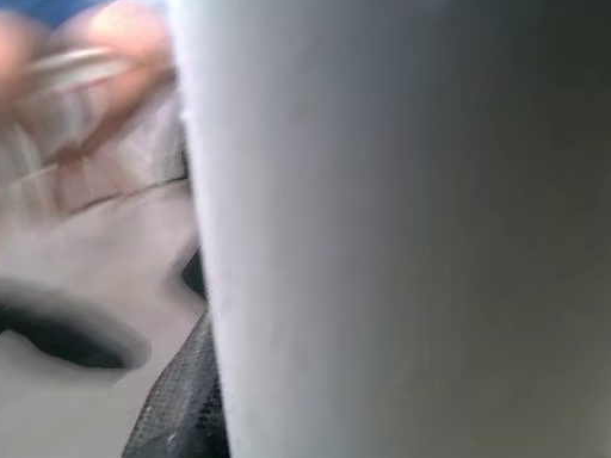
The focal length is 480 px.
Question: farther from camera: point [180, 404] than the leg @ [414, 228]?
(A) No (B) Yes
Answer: (B)

